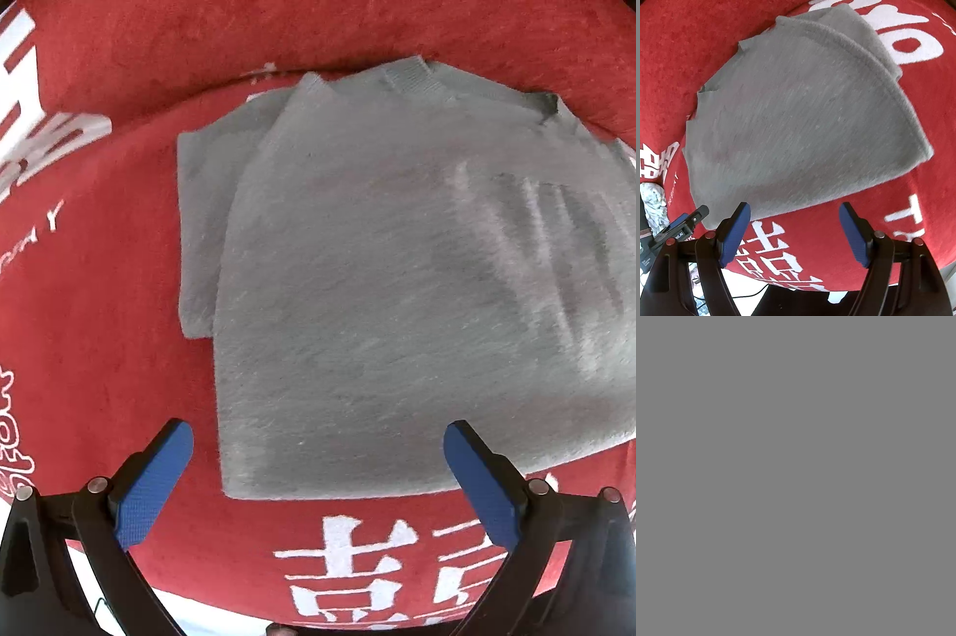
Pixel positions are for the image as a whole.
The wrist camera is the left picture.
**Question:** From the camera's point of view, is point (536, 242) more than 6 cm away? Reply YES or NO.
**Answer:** YES

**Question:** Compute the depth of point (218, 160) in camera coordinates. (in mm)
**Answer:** Roughly 173 mm

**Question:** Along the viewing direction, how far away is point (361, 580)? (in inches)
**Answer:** Roughly 5.6 in

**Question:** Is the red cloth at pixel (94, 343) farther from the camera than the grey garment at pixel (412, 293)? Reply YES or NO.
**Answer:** YES

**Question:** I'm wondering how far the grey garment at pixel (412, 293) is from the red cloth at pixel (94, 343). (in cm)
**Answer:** Roughly 22.4 cm

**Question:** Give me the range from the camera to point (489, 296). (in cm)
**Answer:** Roughly 14.0 cm

